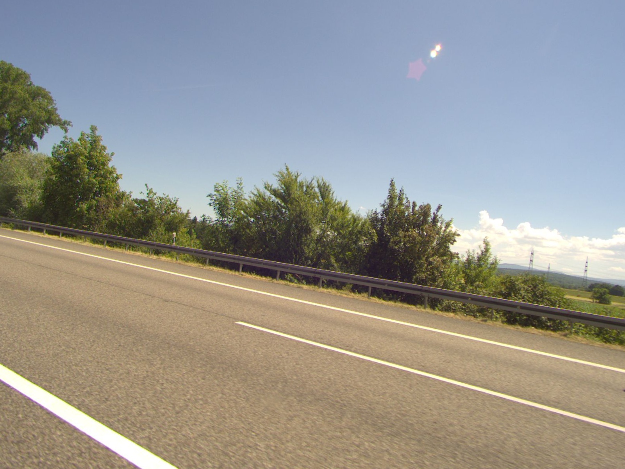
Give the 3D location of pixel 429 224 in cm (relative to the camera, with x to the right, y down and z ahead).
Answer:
(468, -39, 1560)

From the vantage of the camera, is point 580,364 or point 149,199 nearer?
point 580,364

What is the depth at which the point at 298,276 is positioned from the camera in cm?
1828

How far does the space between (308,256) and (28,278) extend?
1116cm

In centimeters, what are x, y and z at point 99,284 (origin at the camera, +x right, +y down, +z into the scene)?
(-514, 115, 920)

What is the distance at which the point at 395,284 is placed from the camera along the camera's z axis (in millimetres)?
12981

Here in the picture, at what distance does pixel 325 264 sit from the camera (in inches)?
730

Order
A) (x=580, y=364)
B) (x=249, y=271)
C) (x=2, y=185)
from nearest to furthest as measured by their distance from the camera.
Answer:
(x=580, y=364)
(x=249, y=271)
(x=2, y=185)

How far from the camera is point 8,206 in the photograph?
3225 cm

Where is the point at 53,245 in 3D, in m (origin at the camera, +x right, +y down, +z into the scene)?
(-12.88, 0.52, 18.93)

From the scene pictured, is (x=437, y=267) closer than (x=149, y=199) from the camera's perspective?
Yes

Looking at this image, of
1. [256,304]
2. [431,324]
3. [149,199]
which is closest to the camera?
[256,304]

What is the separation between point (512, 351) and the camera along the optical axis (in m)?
7.68

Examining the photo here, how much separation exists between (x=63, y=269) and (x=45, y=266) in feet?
1.84

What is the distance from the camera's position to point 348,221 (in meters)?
17.9

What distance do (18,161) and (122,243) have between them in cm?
1950

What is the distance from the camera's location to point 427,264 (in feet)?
50.4

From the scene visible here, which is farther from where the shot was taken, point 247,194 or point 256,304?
point 247,194

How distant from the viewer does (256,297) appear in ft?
34.4

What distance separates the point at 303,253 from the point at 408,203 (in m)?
5.35

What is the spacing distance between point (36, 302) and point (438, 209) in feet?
45.8

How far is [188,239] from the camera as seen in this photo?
26.1 m

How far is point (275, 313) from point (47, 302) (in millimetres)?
4227
